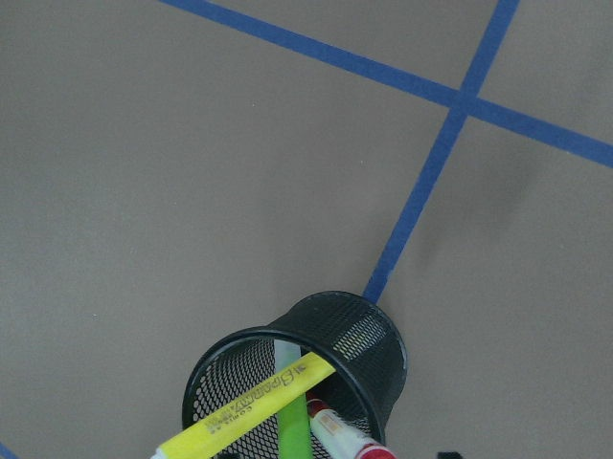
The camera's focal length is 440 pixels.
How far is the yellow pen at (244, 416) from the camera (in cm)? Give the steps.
Physical size ~ 1.6 cm
Opposite edges: (234, 399), (252, 429)
Size in pixels = sqrt((252 - 234)**2 + (429 - 399)**2) = 35 px
Depth = focal length * physical size / size in pixels = 440 * 1.6 / 35 = 20.1 cm
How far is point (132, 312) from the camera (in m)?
0.329
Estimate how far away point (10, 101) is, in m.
0.357
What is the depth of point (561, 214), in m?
0.228
